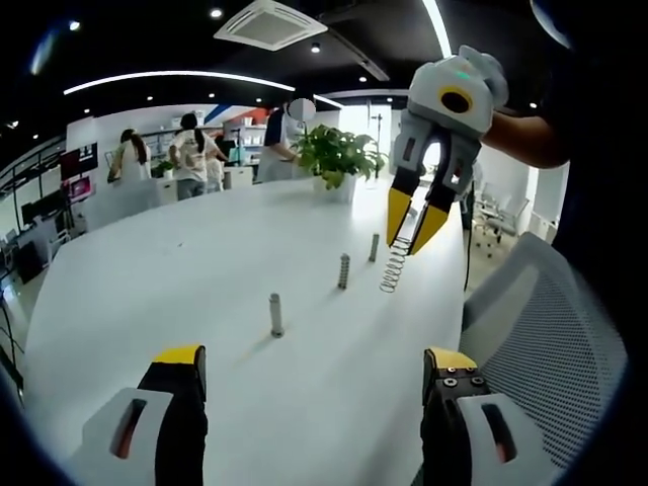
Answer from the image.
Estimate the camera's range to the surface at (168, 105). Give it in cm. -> 285.4 cm
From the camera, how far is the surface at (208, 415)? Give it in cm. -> 13.3 cm
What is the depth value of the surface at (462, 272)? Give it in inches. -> 15.2 in
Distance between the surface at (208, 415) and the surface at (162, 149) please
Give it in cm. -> 479.5 cm
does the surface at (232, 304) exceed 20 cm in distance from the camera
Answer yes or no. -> yes
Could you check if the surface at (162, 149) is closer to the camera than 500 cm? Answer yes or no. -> yes
